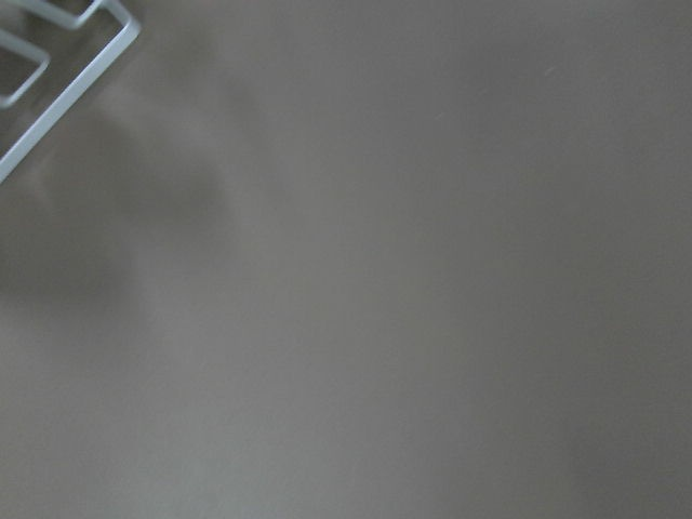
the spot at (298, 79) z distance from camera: 12.7 inches
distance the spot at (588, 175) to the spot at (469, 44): 4.4 inches
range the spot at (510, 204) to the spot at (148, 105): 9.6 inches
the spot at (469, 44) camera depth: 12.4 inches
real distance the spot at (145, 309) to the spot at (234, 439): 4.3 inches
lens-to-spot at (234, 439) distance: 13.8 inches
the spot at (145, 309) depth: 13.6 inches
